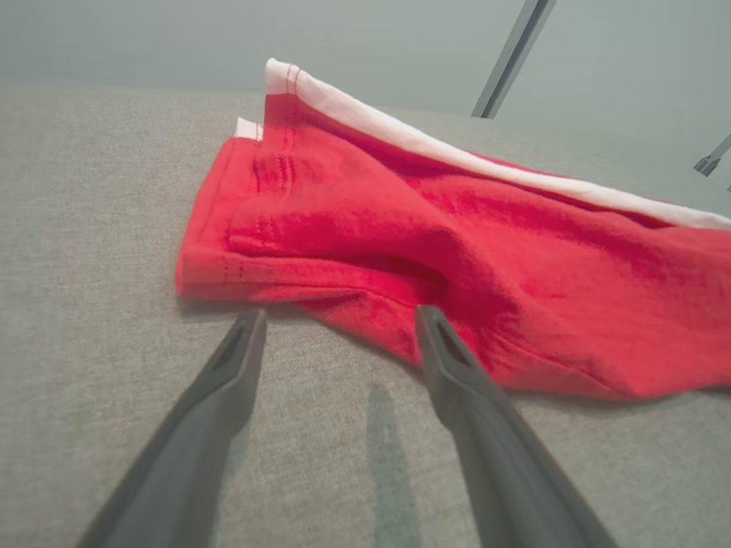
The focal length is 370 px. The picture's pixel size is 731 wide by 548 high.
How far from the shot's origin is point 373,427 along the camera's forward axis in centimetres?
12.5

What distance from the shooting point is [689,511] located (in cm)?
14.3

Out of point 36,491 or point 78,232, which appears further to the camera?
point 78,232

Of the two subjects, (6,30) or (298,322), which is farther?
(6,30)

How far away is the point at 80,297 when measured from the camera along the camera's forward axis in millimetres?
125

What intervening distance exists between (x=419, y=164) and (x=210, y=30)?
0.45 m

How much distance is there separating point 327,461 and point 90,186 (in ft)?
0.52

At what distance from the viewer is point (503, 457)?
0.06 metres

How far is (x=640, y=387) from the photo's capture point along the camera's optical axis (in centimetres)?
14.1

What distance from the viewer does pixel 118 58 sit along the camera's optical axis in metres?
0.46

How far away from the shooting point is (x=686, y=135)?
1046 mm

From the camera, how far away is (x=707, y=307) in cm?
16.1

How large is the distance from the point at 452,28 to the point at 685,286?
59.5 cm

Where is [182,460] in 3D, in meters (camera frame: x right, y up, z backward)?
(-0.030, -0.031, -0.061)

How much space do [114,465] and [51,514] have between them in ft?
0.05

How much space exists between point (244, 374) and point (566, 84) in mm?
920

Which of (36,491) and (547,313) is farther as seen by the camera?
(547,313)

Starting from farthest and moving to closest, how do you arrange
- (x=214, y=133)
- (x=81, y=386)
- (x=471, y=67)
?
1. (x=471, y=67)
2. (x=214, y=133)
3. (x=81, y=386)

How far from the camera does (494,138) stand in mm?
352

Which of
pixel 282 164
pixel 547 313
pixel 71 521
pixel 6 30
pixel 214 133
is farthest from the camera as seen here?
pixel 6 30

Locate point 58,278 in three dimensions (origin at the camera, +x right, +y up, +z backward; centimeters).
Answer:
(-11.1, -0.2, -12.8)

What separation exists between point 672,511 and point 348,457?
0.412 ft

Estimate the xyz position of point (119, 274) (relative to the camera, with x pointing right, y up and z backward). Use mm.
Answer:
(-92, 0, -136)
